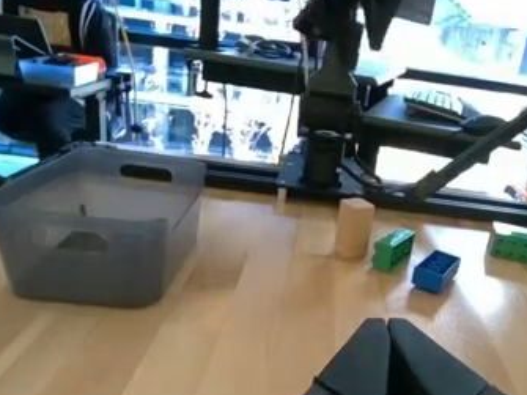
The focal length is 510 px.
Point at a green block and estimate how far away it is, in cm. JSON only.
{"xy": [392, 249], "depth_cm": 57.7}
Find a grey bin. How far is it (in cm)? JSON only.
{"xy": [74, 257], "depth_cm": 42.0}
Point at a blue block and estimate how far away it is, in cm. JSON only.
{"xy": [434, 273], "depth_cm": 55.2}
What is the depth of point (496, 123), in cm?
111.2
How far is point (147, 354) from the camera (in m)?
0.408
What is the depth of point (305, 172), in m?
0.765
